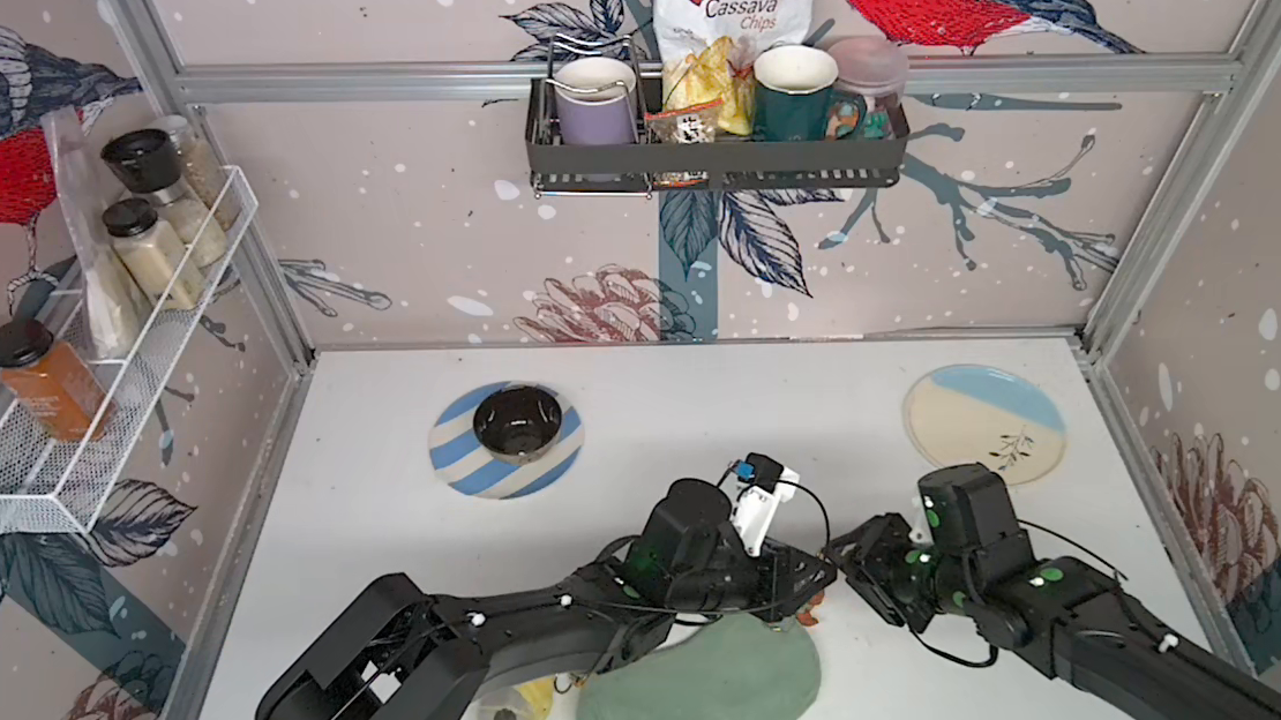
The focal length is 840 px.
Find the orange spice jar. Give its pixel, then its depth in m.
(35, 364), 0.658 m
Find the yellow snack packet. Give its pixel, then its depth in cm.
(713, 74), 84.8 cm
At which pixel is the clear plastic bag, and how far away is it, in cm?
(79, 129), 83.5 cm
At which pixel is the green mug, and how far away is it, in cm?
(798, 90), 80.7 cm
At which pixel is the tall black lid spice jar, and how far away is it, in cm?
(150, 164), 79.4 cm
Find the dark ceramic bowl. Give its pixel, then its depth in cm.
(517, 421), 109.2 cm
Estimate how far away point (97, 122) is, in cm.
85.6
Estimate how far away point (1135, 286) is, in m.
1.181
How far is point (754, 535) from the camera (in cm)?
77.3
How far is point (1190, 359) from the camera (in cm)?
107.6
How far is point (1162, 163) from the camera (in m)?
1.074
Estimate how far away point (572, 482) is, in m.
1.079
